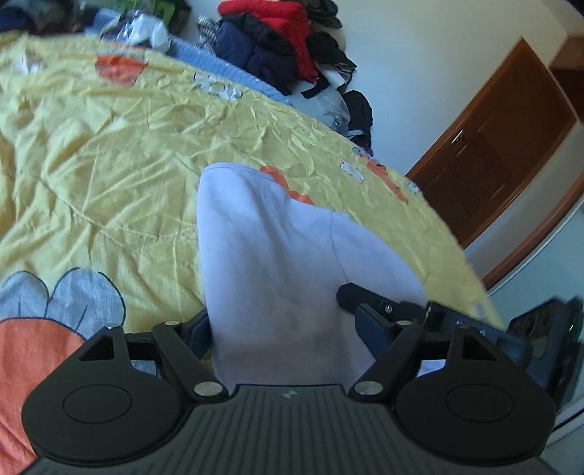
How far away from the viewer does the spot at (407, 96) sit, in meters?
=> Its depth is about 1.650 m.
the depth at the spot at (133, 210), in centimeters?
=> About 16.1 cm from the camera.
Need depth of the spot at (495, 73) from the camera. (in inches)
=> Estimated at 52.1 in.
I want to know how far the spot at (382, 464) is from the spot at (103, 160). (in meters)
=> Roughly 0.236 m.
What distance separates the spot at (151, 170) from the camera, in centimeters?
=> It's about 19.4 cm away.
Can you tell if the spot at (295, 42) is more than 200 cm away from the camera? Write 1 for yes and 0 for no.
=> 0
